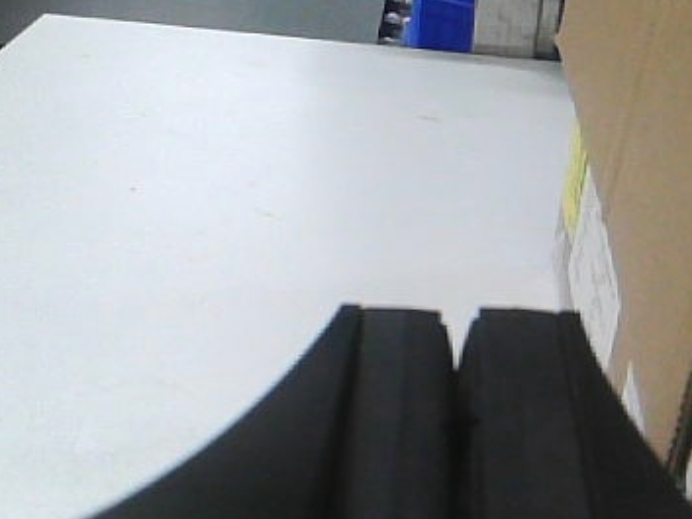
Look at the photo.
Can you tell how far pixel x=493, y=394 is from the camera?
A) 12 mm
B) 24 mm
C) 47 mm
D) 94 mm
D) 94 mm
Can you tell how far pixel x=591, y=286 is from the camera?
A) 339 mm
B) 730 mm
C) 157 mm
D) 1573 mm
A) 339 mm
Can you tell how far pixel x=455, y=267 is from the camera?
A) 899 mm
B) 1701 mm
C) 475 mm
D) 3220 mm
C) 475 mm
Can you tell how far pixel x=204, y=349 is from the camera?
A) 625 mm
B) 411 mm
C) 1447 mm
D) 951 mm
B) 411 mm
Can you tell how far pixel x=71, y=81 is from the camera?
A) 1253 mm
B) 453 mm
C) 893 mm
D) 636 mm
D) 636 mm
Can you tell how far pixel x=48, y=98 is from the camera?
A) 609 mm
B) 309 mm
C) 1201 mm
A) 609 mm
